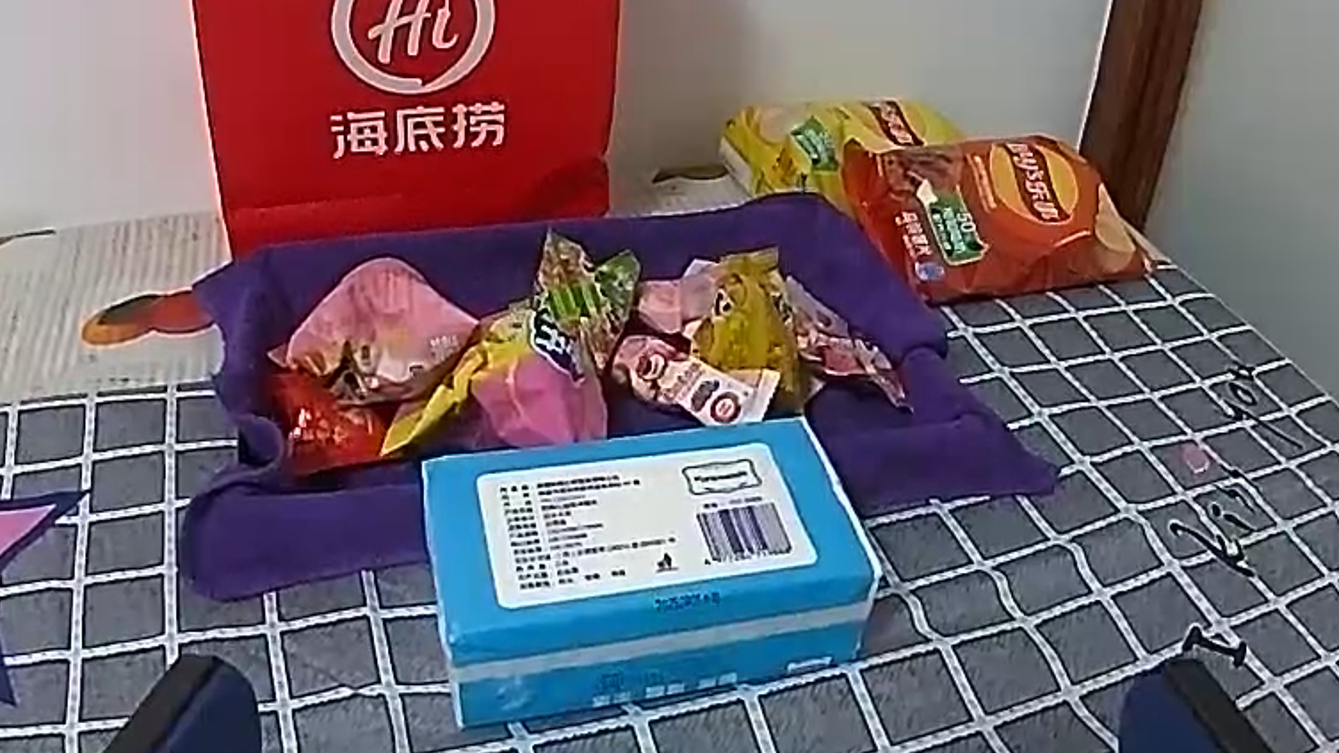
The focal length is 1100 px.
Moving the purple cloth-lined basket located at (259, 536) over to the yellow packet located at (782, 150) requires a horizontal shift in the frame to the right.
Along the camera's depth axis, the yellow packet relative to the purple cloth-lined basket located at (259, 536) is farther.
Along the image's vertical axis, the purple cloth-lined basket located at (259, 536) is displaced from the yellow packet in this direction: down.
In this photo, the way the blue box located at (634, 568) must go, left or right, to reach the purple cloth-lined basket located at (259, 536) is left.
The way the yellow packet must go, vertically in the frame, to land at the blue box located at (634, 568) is down.
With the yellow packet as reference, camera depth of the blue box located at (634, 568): closer.
